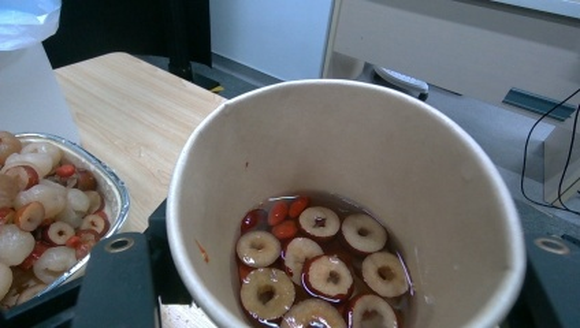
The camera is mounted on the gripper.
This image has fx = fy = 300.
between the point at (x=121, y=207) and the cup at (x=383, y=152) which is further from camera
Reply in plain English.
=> The point at (x=121, y=207).
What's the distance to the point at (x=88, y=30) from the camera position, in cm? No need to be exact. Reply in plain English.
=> Close to 133 centimeters.
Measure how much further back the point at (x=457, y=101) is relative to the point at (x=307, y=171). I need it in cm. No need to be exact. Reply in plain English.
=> Around 175 centimeters deeper.
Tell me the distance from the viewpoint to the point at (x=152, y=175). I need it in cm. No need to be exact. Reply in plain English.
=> The point at (x=152, y=175) sits about 37 centimeters away.
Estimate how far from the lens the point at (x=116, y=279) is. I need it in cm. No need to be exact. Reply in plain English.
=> 6 centimeters, roughly.
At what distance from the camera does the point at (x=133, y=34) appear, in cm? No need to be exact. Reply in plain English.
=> I'd say 148 centimeters.
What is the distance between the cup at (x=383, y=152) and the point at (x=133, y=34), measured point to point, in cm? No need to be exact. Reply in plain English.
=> 172 centimeters or so.
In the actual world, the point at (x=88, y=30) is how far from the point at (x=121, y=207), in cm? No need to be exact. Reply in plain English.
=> Estimated: 155 centimeters.
